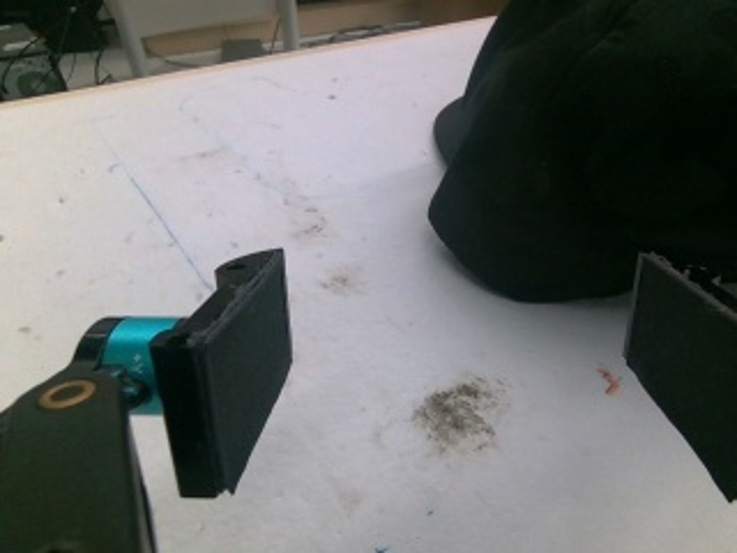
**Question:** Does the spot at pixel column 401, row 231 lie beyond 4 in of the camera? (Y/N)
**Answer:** Y

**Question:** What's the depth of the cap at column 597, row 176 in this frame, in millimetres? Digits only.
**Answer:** 162

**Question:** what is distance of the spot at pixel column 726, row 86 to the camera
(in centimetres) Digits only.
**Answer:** 14

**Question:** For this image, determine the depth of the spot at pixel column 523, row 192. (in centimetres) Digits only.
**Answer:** 18

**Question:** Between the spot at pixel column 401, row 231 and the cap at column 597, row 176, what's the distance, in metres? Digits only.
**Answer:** 0.10

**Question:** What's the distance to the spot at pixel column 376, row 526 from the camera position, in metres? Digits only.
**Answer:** 0.13

